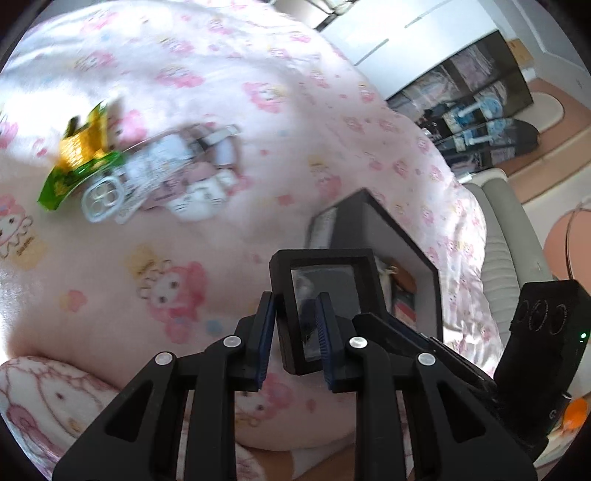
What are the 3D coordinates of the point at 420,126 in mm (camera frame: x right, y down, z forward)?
(1079, -964, 1528)

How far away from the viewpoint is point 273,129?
344 millimetres

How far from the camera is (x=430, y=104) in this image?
135.0 cm

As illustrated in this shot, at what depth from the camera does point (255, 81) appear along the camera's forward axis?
34.2 centimetres

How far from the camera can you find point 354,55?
1.241 m

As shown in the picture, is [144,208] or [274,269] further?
[144,208]

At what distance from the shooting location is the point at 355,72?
2.108ft

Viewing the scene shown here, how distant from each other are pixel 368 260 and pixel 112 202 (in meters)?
0.224

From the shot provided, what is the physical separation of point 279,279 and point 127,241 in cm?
15.4

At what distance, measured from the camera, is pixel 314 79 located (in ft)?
1.826

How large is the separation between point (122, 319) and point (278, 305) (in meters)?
0.140

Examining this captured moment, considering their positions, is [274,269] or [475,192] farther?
[475,192]

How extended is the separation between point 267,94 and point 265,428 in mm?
495

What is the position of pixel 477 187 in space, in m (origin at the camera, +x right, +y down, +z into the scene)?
(1.146, -0.332, 1.034)

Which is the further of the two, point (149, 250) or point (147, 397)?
point (149, 250)

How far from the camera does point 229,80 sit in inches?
12.05

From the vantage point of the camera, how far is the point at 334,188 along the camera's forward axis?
39.8 cm
